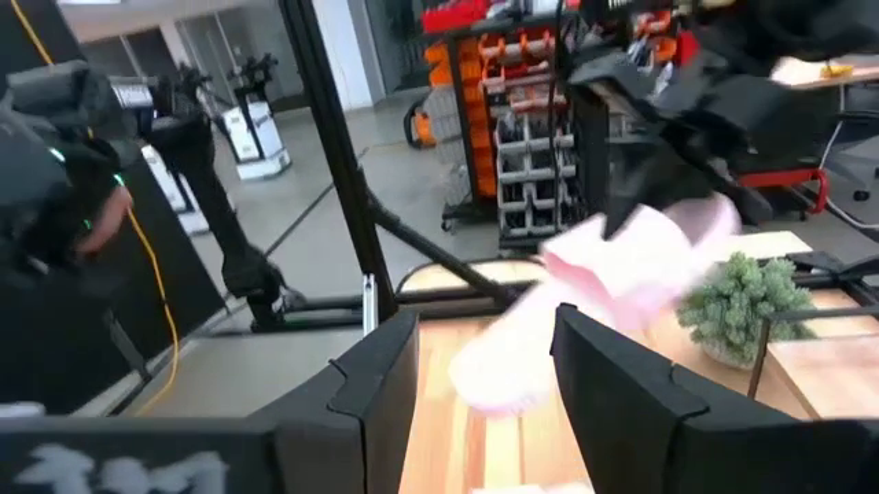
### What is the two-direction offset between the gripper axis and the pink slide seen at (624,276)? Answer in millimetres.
118 mm right and 71 mm down

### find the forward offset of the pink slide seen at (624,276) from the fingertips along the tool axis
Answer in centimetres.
about 18.9 cm

